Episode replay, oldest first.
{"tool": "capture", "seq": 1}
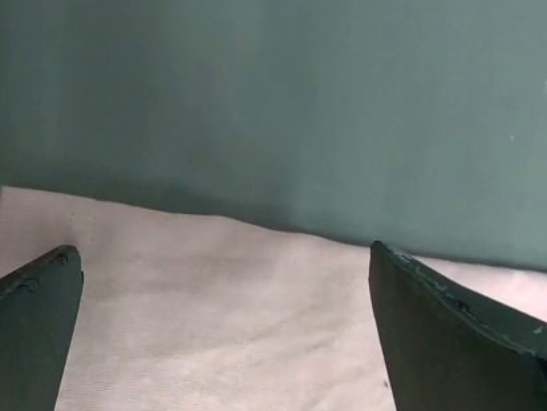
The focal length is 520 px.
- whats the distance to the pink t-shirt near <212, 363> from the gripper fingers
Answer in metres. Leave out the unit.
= 0.047
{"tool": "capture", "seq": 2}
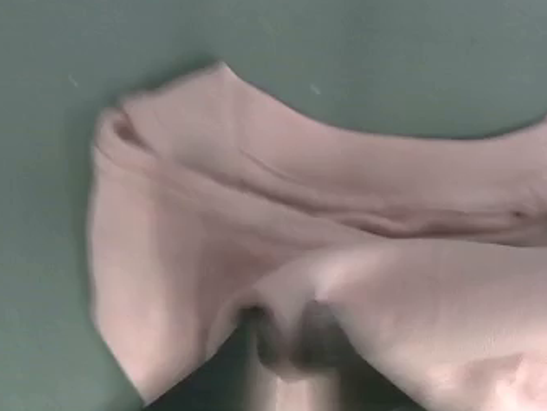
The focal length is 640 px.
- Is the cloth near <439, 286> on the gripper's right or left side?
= right
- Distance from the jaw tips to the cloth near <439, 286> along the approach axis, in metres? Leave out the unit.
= 0.020
